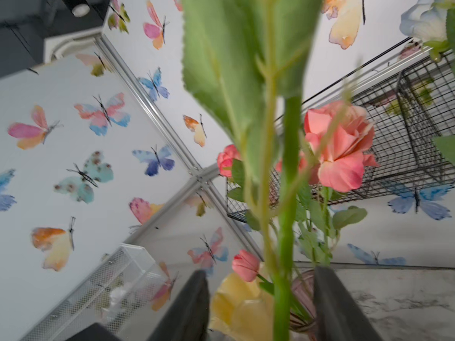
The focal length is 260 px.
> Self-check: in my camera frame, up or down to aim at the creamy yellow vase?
down
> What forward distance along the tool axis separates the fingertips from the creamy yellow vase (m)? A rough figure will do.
0.22 metres
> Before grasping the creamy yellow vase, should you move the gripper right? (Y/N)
N
